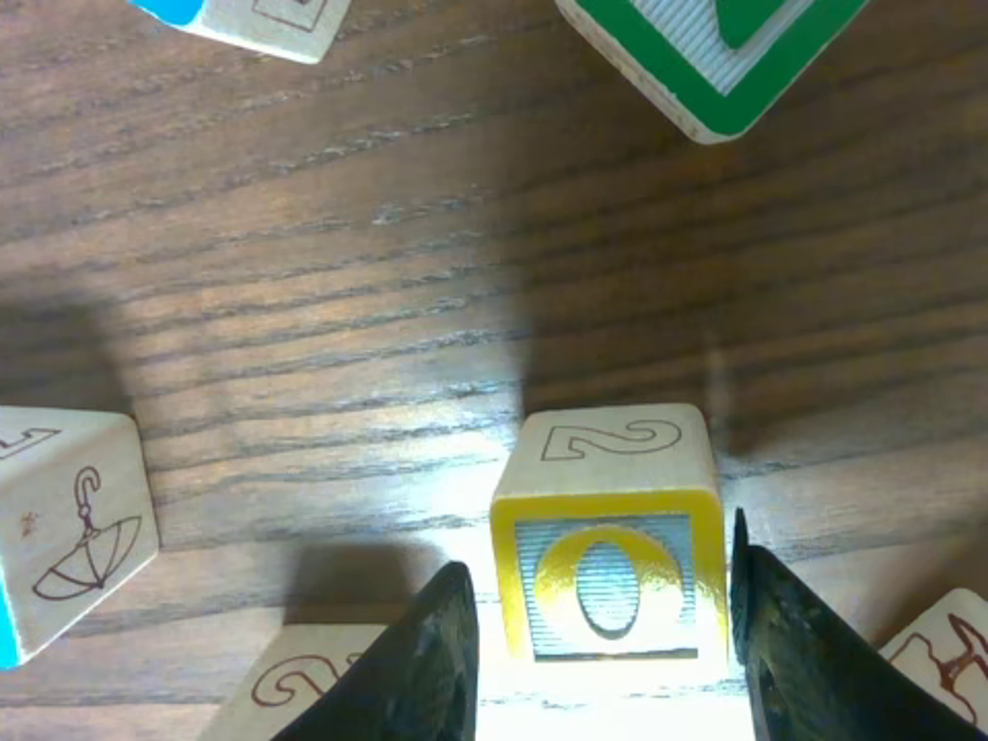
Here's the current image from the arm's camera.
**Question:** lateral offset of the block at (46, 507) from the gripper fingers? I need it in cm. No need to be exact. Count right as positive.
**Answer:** -8

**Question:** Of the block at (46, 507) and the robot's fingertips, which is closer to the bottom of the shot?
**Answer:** the robot's fingertips

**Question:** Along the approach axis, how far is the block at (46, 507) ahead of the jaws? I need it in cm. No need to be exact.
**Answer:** 1

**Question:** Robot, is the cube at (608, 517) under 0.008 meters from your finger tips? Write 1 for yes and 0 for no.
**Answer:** 0

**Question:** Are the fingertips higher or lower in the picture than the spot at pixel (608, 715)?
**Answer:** higher

